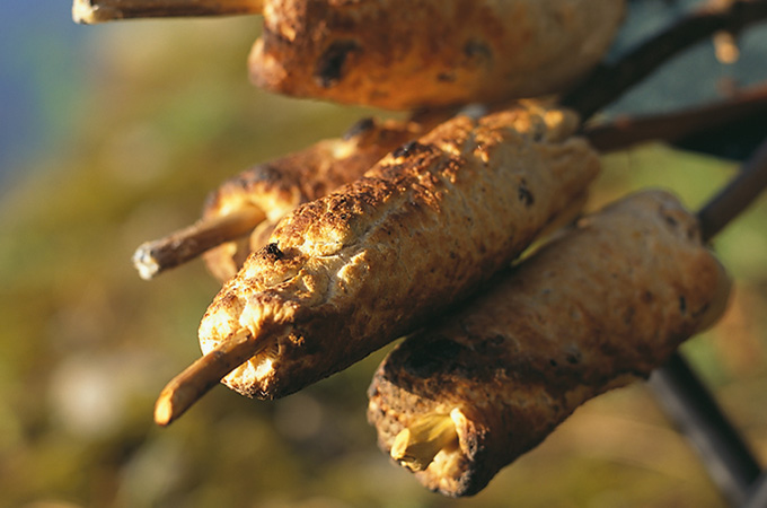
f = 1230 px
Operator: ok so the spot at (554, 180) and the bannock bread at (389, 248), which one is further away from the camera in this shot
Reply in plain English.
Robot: The spot at (554, 180), by depth.
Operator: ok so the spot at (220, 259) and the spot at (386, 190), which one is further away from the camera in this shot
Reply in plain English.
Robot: The spot at (220, 259), by depth.
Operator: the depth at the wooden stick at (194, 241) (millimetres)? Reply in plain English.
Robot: Around 425 mm.
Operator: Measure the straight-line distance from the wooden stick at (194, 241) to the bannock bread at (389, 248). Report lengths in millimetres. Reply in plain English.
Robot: I'd say 81 mm.
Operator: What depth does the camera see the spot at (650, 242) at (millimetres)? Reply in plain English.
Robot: It's 461 mm away.
